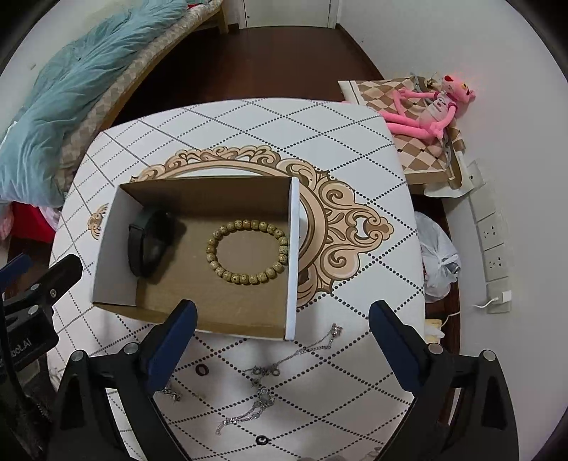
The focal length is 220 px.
Depth of pixel (437,203) from the viewer?
(a) 15.5 inches (b) 9.4 inches (c) 5.7 inches (d) 25.5 inches
d
Length of the straight line joining pixel (102,196) and pixel (187,228)?
(a) 2.7 inches (b) 7.2 inches (c) 11.6 inches (d) 4.4 inches
b
Estimate the distance from the camera to pixel (334,206).
(a) 13.7 inches (b) 9.2 inches
b
